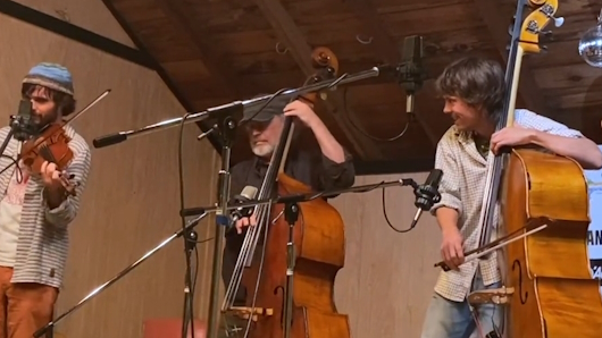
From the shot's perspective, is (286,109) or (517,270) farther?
(286,109)

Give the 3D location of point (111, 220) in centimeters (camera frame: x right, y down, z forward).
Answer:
(-107, 29, 516)

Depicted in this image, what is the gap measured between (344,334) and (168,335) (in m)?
1.39

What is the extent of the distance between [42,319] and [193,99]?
8.09 ft

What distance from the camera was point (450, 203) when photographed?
9.43 ft

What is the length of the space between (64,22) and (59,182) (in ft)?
6.80

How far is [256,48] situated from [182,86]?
689 millimetres

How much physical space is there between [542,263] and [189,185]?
3.58 meters

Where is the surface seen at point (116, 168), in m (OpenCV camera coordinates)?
(-1.05, 0.00, 5.20)

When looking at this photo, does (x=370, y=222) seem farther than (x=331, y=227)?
Yes

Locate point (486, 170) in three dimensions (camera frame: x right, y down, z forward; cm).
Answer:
(58, 1, 278)

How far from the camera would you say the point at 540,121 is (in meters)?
2.79

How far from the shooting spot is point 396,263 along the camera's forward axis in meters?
4.97

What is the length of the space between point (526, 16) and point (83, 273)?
10.0 ft

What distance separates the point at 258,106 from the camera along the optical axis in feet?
8.12

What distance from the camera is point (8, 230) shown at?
11.4 ft

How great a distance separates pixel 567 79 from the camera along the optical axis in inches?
170

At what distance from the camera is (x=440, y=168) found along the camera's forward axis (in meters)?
2.89

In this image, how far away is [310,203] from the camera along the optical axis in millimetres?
3146

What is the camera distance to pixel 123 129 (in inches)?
206

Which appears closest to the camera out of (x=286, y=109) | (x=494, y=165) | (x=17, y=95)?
(x=494, y=165)

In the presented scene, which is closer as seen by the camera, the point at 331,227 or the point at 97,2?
the point at 331,227

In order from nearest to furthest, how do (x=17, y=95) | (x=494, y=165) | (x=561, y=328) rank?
(x=561, y=328)
(x=494, y=165)
(x=17, y=95)
